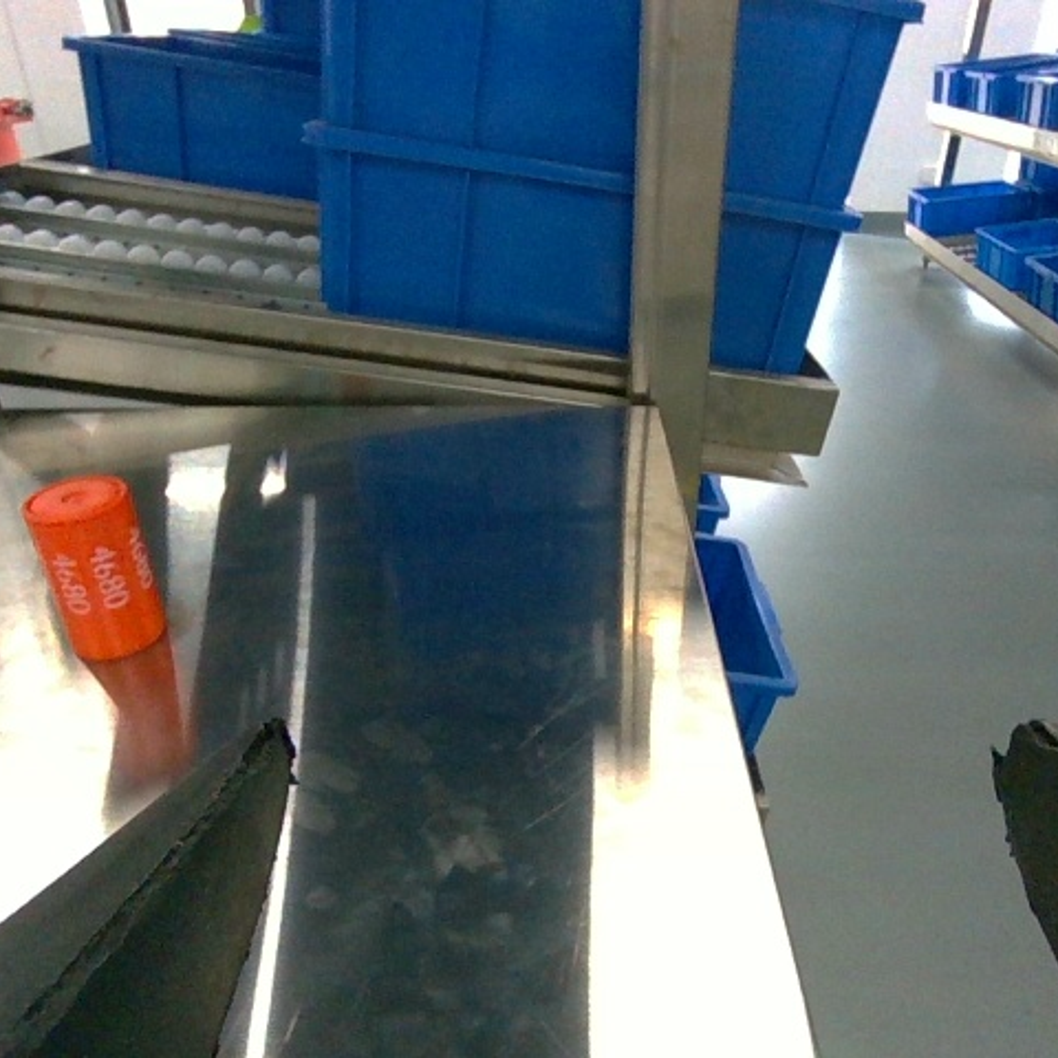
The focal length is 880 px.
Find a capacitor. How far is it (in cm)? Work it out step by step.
Position in the image: (98, 569)
Edge pixels: (70, 480), (123, 657)
Apparent size = √((123 - 70)² + (657 - 480)²) = 185 px
True size ≈ 9.3 cm
Distance from the camera = focal length · true size / apparent size = 880 · 9.3 / 185 = 44.2 cm
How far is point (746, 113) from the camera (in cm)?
71.9
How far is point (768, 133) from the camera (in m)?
0.727
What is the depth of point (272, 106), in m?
1.143
